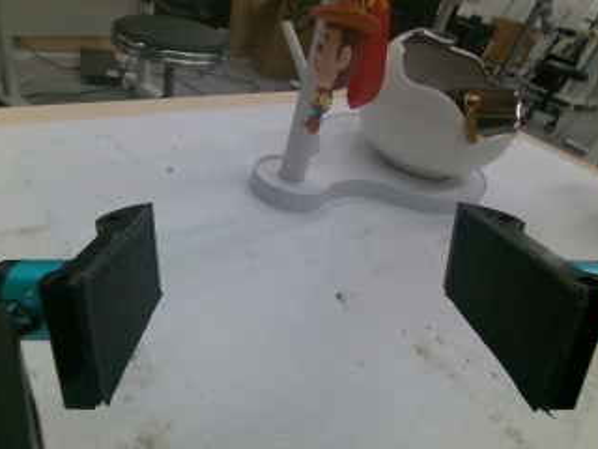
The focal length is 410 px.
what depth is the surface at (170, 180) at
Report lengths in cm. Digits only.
28.5
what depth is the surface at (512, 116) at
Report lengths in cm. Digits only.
32.5
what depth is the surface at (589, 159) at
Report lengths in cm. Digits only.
254.7
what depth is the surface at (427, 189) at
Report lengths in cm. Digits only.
35.0
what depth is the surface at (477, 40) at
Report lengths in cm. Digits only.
349.2
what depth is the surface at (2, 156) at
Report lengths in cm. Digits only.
25.5
